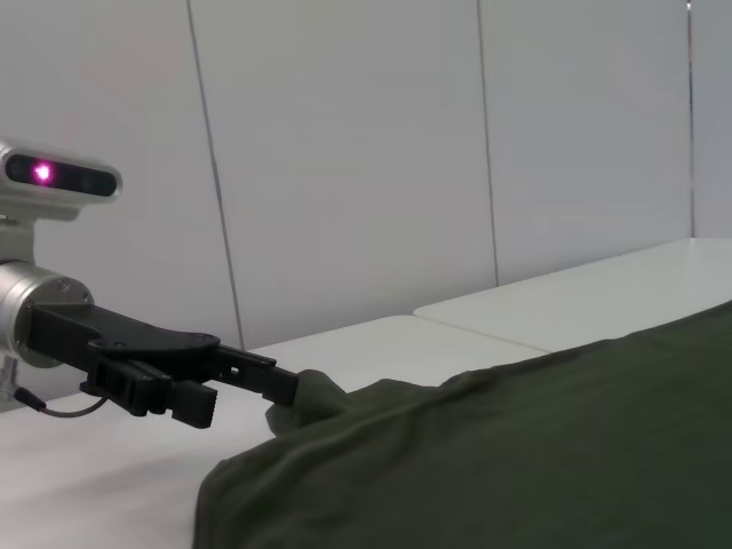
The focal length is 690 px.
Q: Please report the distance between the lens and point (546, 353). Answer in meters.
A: 0.699 m
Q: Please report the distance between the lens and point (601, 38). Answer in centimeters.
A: 108.8 cm
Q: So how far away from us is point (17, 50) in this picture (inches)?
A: 29.2 in
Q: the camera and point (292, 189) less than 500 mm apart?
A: No
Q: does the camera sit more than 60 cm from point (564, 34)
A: Yes
